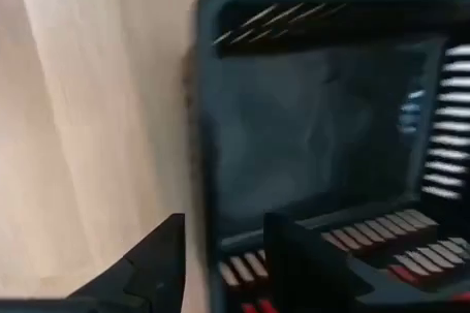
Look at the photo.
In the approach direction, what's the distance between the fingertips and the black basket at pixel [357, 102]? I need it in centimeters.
23.0
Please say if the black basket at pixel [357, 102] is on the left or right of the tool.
right
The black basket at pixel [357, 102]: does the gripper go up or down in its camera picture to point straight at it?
up
